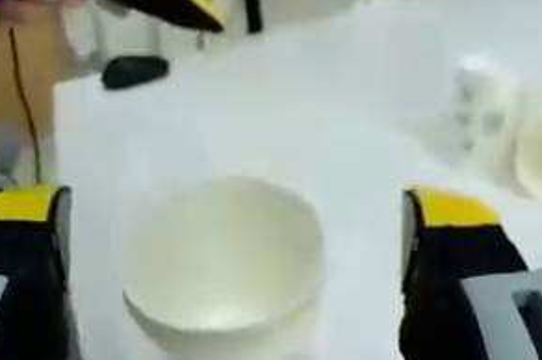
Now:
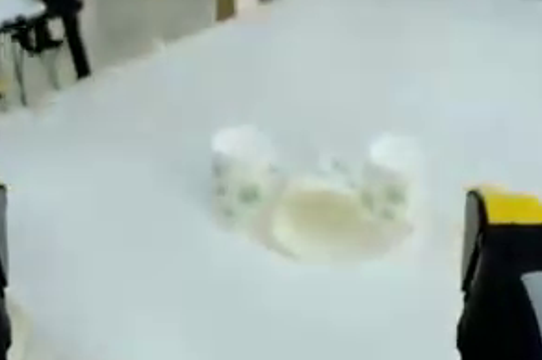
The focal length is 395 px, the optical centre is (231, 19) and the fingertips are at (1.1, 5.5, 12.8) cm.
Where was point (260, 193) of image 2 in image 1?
[504, 121]
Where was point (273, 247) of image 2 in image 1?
[506, 183]
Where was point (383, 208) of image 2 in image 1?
out of view
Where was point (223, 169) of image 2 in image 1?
[472, 92]
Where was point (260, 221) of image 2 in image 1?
[499, 152]
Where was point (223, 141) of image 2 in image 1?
[473, 63]
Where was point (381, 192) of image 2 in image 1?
out of view
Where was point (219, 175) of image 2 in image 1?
[467, 99]
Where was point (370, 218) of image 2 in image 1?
out of view
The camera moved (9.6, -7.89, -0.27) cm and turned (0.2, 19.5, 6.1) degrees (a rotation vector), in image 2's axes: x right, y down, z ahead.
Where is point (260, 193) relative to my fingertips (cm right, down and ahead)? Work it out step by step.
Match in image 1: (504, 121)
Lens distortion: large, but it has little effect on this depth
Corrected for the turn = (504, 121) rotated by (-0.2, -19.5, -6.1) degrees = (346, 88)
Shift in y = 88 - 193 = -105 px
Pixels from centre = 88 - 19 = 69 px
Depth = (focal length * move down - pixels from centre * move ahead) / shift = (395 * (-7.89) - 69 * (-0.27)) / (-105) = (-3116.55 - (-18.63)) / (-105) = -3097.92 / (-105) = 29.5 cm
Right of the camera: about 2.4 cm
Down from the camera: about 14.1 cm
Offset = (right, down, depth) - fingertips = (2.4, 14.1, 29.5) - (1.1, 5.5, 12.8) = (1.3, 8.6, 16.7) cm
Between the fingers? no
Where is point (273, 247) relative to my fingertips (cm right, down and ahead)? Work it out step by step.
Match in image 1: (506, 183)
Lens distortion: large, but it has little effect on this depth
Corrected for the turn = (506, 183) rotated by (-0.2, -19.5, -6.1) degrees = (352, 140)
Shift in y = 140 - 247 = -107 px
Pixels from centre = 140 - 19 = 121 px
Depth = (focal length * move down - pixels from centre * move ahead) / shift = (395 * (-7.89) - 121 * (-0.27)) / (-107) = (-3116.55 - (-32.67)) / (-107) = -3083.88 / (-107) = 28.8 cm
Right of the camera: about 3.5 cm
Down from the camera: about 19.0 cm
Offset = (right, down, depth) - fingertips = (3.5, 19.0, 28.8) - (1.1, 5.5, 12.8) = (2.4, 13.5, 16.0) cm
Between the fingers? no
